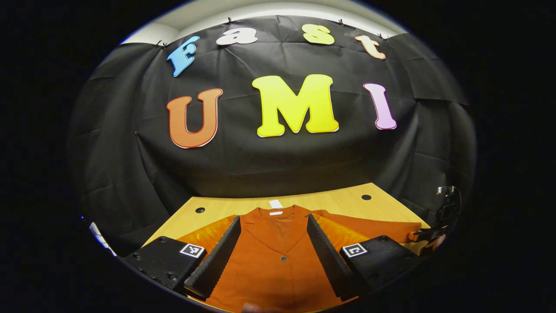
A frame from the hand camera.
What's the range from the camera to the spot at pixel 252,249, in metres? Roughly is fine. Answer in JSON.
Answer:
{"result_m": 0.34}
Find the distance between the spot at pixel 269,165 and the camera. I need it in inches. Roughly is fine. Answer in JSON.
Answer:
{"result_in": 24}
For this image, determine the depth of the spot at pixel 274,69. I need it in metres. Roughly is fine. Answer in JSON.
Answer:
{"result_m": 0.50}
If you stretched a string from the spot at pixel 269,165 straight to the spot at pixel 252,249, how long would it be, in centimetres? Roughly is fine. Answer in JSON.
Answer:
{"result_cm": 39}
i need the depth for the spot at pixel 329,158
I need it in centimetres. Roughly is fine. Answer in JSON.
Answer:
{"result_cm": 60}
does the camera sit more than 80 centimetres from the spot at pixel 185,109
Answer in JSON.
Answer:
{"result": false}
